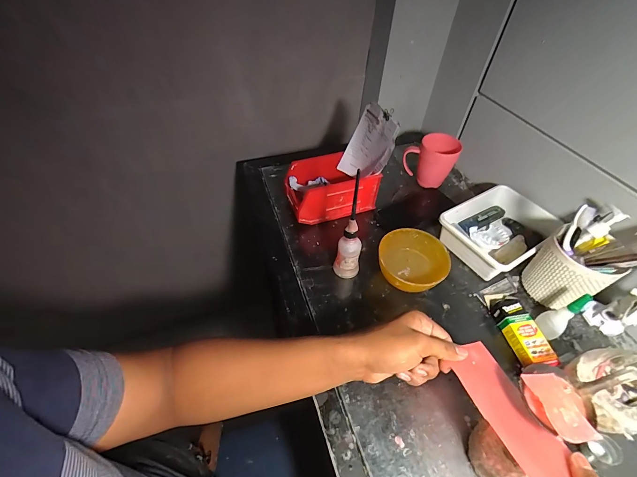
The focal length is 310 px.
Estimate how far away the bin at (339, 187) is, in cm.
62.5
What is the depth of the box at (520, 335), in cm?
46.3
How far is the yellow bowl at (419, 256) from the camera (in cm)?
51.3
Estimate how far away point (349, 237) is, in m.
0.46
